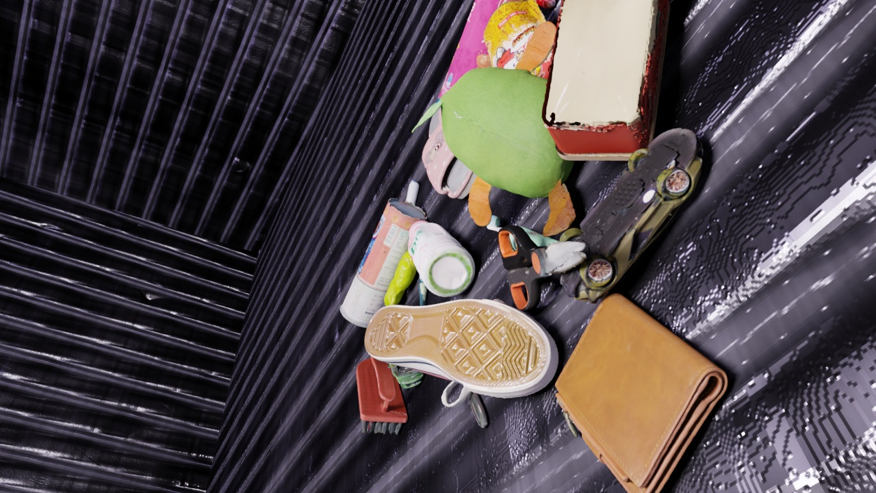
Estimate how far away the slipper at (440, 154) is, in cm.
96.2
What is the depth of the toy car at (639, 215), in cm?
49.8
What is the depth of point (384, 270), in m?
1.01
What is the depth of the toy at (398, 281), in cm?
98.9
